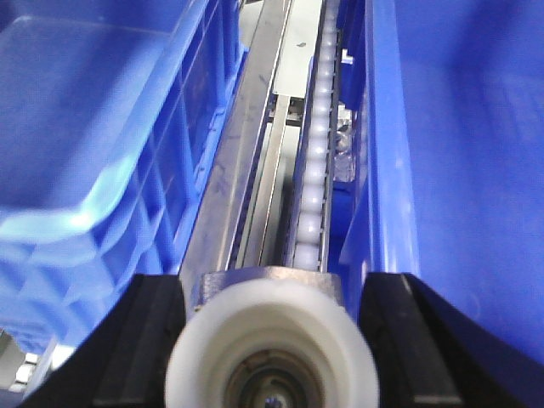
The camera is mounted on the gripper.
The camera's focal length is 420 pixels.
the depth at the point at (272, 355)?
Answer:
9.4 centimeters
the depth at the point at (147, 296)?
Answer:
9.4 centimeters
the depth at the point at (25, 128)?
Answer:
45.2 centimeters
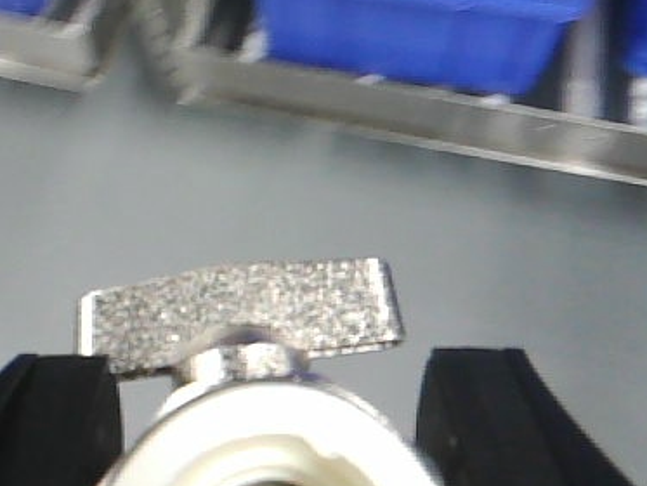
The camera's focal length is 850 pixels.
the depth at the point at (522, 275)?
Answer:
111.3 centimeters
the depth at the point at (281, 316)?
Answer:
14.5 centimeters
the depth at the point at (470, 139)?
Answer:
109.9 centimeters
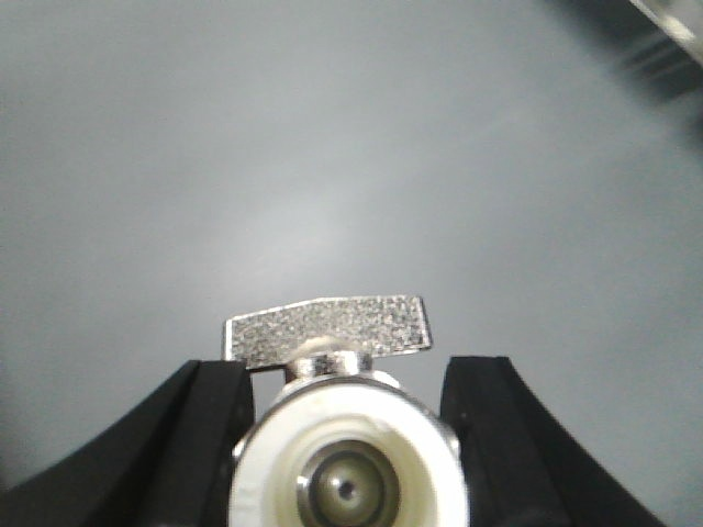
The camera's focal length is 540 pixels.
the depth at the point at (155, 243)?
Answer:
126.1 centimeters
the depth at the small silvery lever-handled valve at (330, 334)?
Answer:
12.0 centimeters
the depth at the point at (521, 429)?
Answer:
8.9 centimeters
